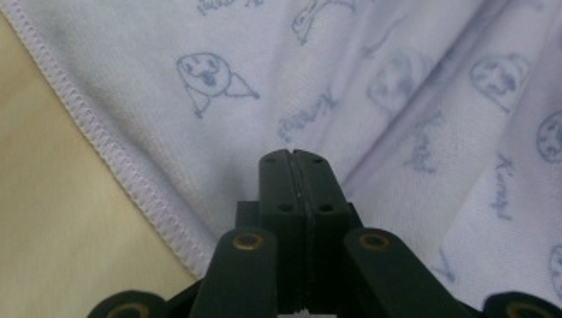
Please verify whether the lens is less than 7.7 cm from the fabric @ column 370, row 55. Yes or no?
no
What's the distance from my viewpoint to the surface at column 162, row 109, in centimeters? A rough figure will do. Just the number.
12
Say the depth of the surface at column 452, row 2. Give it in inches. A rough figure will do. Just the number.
7
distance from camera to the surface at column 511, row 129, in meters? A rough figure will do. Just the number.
0.18
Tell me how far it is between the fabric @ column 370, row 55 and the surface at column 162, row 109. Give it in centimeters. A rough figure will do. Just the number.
9
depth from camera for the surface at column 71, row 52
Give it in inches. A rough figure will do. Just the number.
5
